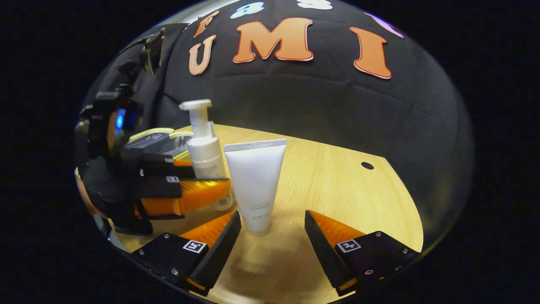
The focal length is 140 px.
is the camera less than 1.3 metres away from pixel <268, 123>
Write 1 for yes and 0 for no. 1
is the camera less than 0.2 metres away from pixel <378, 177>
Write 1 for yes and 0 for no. 0
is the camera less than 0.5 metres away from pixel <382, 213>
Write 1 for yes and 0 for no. 1
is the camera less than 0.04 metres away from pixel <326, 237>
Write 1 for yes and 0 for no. 0
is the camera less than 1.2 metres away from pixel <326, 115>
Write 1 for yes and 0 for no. 1
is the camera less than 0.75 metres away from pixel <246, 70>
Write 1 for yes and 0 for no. 1
